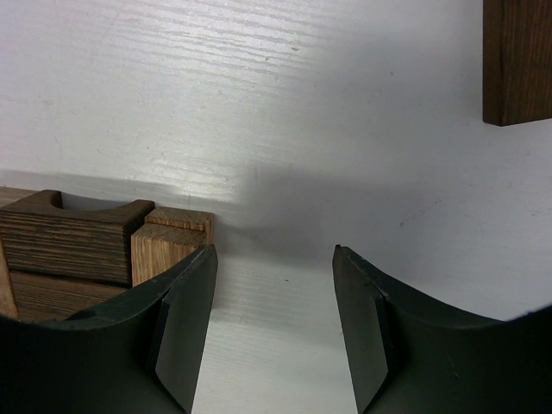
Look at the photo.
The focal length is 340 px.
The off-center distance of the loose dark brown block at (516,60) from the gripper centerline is 9 cm to the right.
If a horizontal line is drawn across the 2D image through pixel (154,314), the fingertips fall above it.
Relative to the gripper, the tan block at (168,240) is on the left.
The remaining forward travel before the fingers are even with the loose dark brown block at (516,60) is 4 cm.
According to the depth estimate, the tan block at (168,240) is 14 cm from the camera.
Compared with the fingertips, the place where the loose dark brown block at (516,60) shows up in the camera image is higher.
